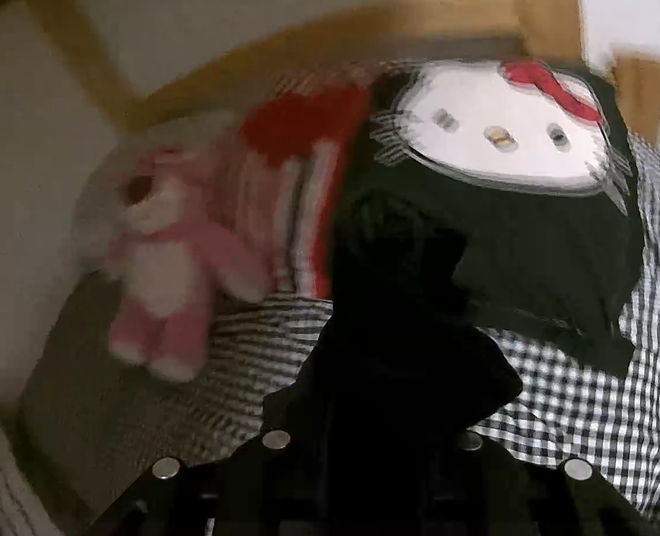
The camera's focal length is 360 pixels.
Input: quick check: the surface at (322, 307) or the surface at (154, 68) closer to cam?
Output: surface at (322, 307)
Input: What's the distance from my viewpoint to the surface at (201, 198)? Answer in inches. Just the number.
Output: 15.8
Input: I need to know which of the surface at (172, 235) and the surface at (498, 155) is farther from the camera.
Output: surface at (172, 235)
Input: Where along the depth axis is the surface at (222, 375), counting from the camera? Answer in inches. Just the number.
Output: 15.7
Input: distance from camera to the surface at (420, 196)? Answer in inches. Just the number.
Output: 12.6
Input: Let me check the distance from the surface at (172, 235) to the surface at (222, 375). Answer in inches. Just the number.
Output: 6.8
